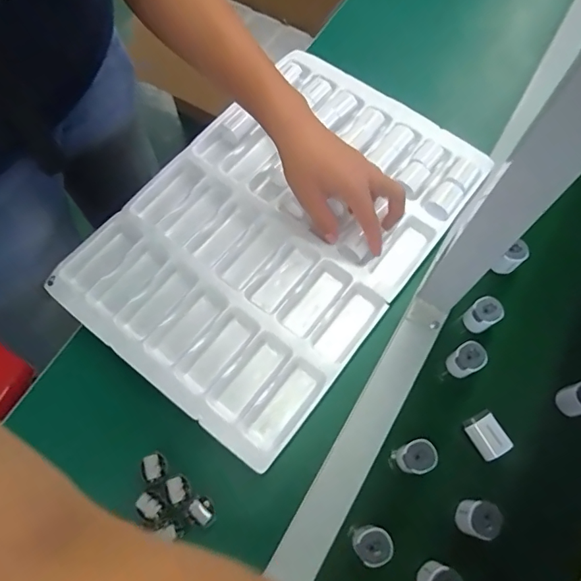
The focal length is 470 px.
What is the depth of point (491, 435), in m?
0.457
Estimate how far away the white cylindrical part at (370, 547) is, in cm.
43.0
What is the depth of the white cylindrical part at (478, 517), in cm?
43.4
